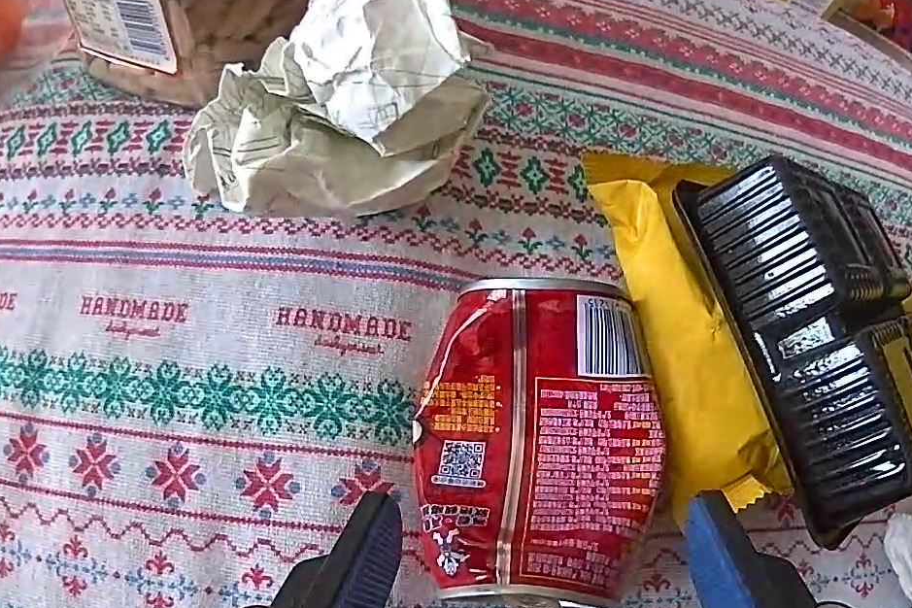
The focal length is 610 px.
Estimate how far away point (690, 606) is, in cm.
17.7
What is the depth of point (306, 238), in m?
0.180
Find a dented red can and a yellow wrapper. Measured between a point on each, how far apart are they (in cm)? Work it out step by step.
Dented red can: at (540, 448), depth ≈ 14.2 cm
Yellow wrapper: at (723, 448), depth ≈ 15.6 cm
Difference across the image ≈ 4.9 cm
Depth difference = 15.6 - 14.2 = 1.4 cm
Distance = sqrt(difference across the image^2 + depth difference^2) = sqrt(4.9^2 + 1.4^2) = 5.1 cm
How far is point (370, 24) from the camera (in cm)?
12.9
